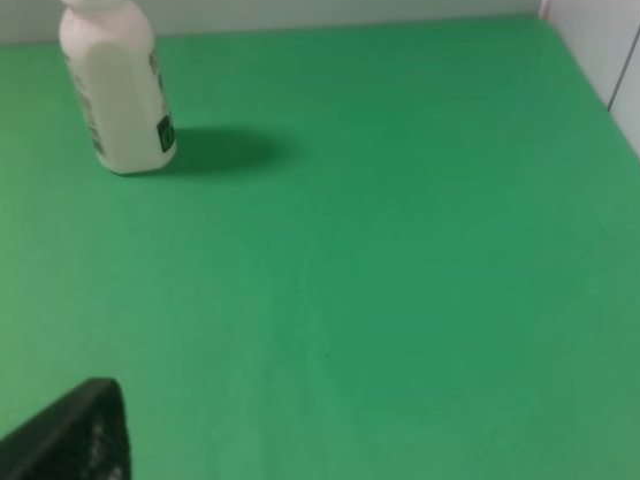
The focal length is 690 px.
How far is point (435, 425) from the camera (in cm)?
38.3
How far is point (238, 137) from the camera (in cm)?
55.2
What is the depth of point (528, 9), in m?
0.693
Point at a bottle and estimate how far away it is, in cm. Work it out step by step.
Position in the image: (106, 35)
Edge pixels: (72, 75), (153, 48)
Apparent span = √((153 - 72)² + (75 - 48)²) = 85 px
Actual span ≈ 5.5 cm
Distance = focal length × actual span / apparent span = 690 × 5.5 / 85 = 44.6 cm
